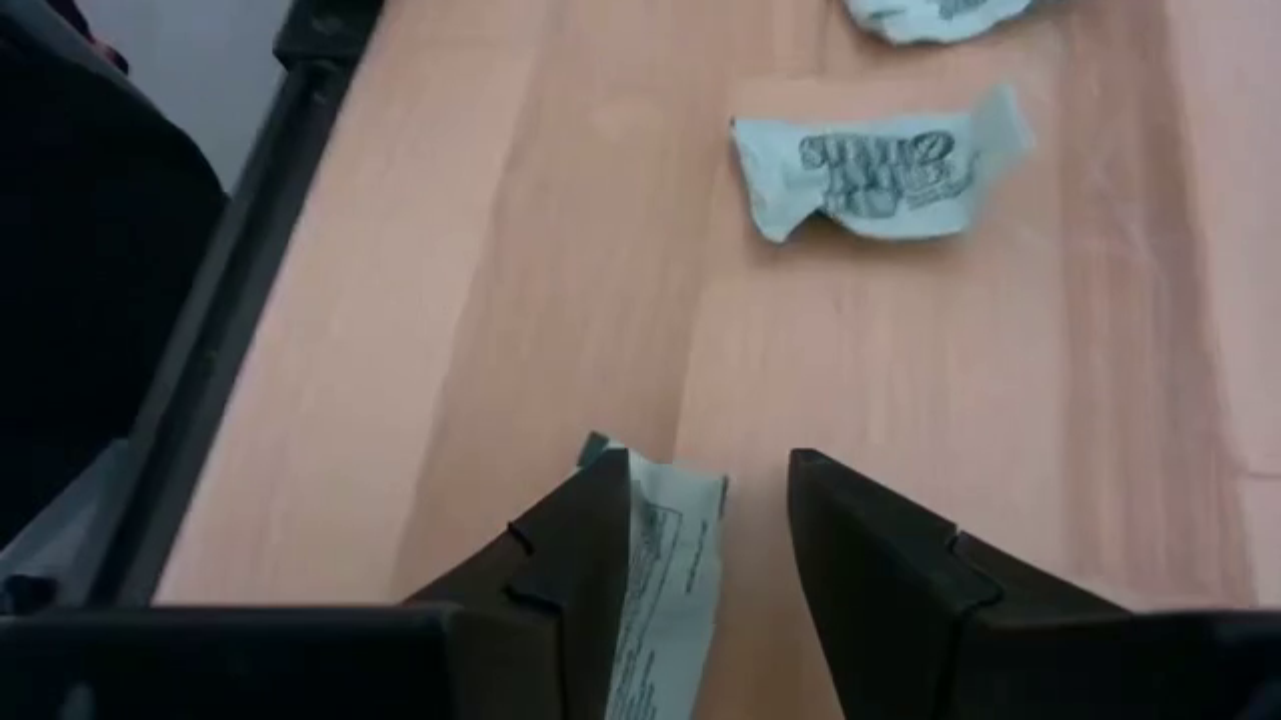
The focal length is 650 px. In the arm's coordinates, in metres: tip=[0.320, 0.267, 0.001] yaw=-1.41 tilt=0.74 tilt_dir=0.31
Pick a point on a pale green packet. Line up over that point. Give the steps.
Pale green packet: pixel (661, 571)
Where the gripper would land: (705, 478)
Offset right in the picture ≈ -0.007 m
Offset up in the picture ≈ -0.015 m
Picture right, in the arm's axes = (cos(yaw), sin(yaw)) = (cos(-1.41), sin(-1.41)) = (0.160, -0.987)
Picture up, in the arm's axes = (-sin(yaw), cos(yaw)) = (0.987, 0.160)
Move = offset right × picture right + offset up × picture up = -0.007 × (0.160, -0.987) + (-0.015) × (0.987, 0.160) = (-0.016, 0.005) m
Target = tip + move = (0.320, 0.267) + (-0.016, 0.005) = (0.304, 0.272) m
Distance to move = √((-0.016)² + 0.005²) = 0.017 m
Lined up before moving (within 0.02 m)? 0.017 < 0.02, so yes
